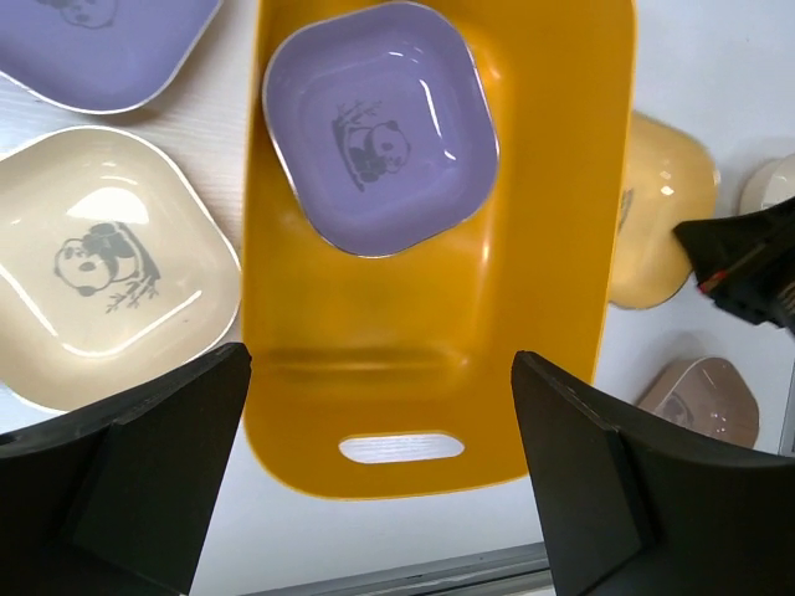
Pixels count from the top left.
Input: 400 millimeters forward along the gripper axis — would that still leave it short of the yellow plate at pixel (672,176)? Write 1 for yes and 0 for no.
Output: 0
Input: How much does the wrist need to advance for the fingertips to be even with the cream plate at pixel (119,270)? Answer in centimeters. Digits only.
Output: 12.3
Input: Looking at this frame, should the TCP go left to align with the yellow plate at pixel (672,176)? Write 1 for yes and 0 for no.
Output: 0
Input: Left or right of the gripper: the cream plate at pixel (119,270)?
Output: left
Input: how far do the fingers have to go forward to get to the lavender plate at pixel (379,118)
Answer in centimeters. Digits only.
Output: 22.5
